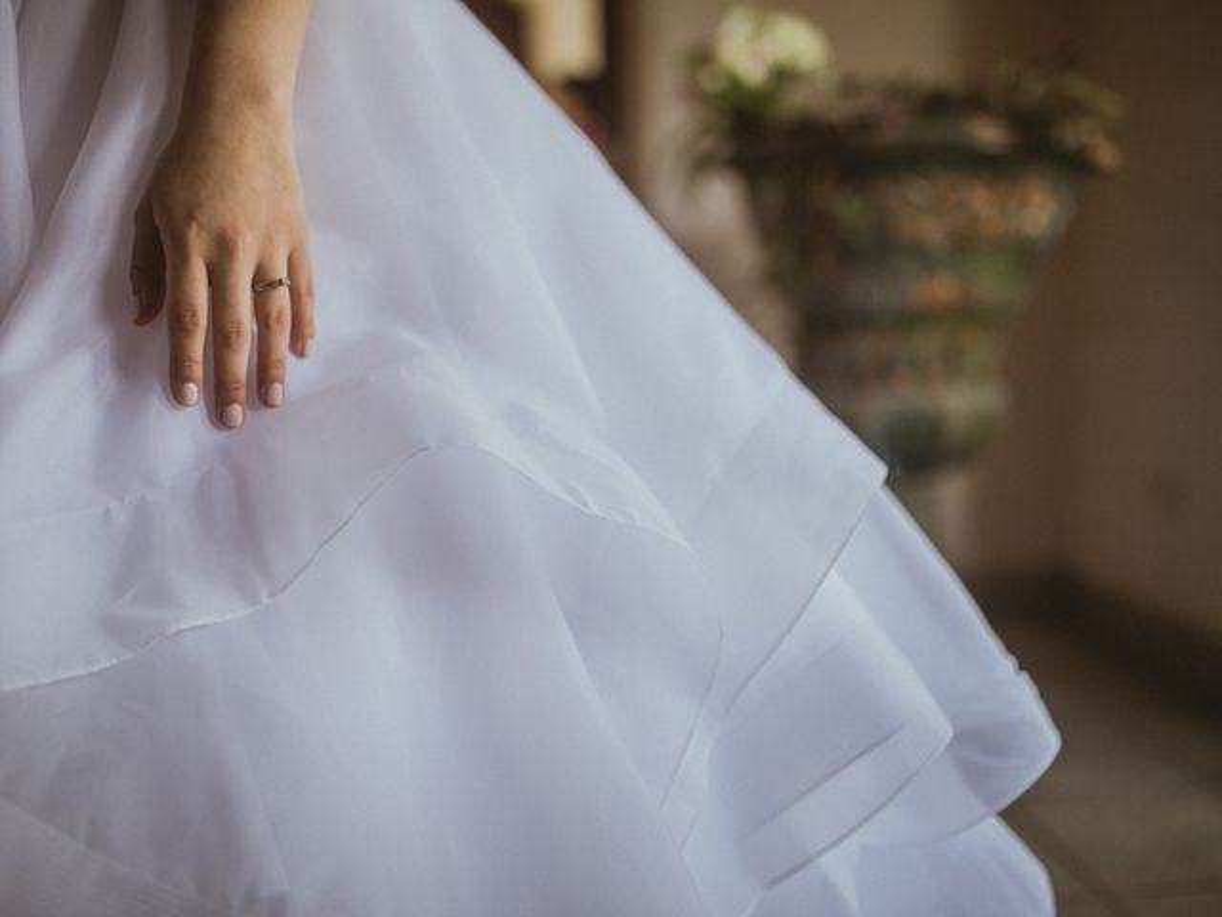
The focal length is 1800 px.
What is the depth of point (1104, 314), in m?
3.123
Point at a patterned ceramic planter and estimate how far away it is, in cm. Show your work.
Location: (905, 277)
Opposite edges: (863, 151), (963, 457)
Size in the image = sqrt((963 - 863)^2 + (457 - 151)^2) = 322 px
Actual size ≈ 41.0 cm
Depth = focal length * actual size / size in the image = 1800 * 41.0 / 322 = 229.2 cm
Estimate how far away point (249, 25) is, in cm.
103.8
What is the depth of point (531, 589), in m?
0.969
